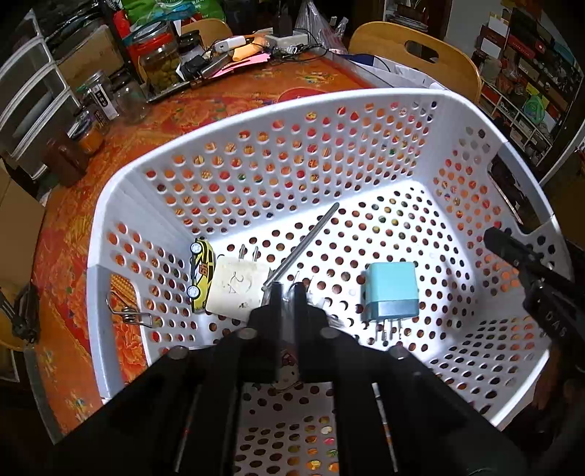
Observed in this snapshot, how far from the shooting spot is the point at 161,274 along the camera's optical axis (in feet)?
0.513

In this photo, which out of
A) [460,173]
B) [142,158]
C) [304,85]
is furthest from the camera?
[304,85]

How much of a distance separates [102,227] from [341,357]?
14.1cm

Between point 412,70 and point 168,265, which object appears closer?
point 168,265

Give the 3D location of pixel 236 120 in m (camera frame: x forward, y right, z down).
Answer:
(0.129, -0.031, -0.069)

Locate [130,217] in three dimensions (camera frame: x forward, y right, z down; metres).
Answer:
(0.130, -0.109, -0.009)

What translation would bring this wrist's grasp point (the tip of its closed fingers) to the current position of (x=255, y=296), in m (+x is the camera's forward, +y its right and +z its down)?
(0.040, -0.024, 0.017)

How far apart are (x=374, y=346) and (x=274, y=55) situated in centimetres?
57.5

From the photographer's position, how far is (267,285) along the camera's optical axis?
0.576 ft

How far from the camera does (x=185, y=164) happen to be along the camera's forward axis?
0.457 ft

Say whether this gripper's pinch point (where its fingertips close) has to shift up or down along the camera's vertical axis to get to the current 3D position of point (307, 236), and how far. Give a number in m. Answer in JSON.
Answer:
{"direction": "up", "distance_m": 0.029}

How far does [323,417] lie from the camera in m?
0.142

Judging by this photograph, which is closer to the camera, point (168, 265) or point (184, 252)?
point (168, 265)

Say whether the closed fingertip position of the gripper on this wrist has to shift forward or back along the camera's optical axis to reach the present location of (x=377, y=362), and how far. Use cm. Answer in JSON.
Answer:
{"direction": "back", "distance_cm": 6.5}

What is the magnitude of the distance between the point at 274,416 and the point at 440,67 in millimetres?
766

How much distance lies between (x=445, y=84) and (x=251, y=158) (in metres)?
0.607

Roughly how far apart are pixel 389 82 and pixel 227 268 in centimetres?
52.7

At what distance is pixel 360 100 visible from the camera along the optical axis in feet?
0.443

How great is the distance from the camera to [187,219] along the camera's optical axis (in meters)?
0.192

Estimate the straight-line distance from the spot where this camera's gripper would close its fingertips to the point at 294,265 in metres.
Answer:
0.071

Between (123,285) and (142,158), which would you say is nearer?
(142,158)

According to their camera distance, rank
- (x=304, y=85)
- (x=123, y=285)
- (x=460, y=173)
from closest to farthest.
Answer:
(x=460, y=173) → (x=123, y=285) → (x=304, y=85)

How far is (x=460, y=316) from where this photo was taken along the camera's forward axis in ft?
0.523

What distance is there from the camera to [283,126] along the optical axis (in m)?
0.142

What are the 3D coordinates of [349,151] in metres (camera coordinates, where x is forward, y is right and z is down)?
(0.178, 0.054, -0.067)

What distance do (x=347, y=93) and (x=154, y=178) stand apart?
148 mm

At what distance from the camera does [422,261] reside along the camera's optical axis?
189 mm
